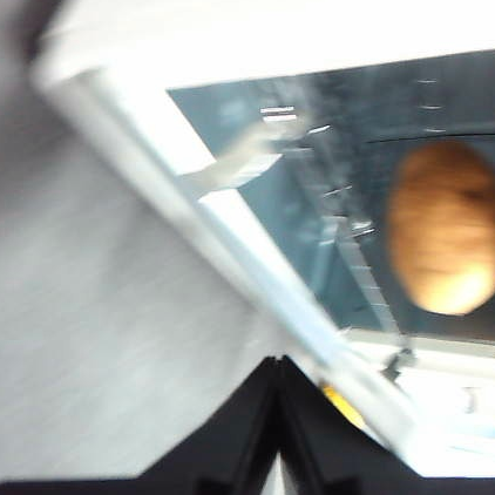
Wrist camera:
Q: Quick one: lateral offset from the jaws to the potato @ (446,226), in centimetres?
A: 8.0cm to the right
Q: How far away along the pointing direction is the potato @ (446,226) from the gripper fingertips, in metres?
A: 0.141m
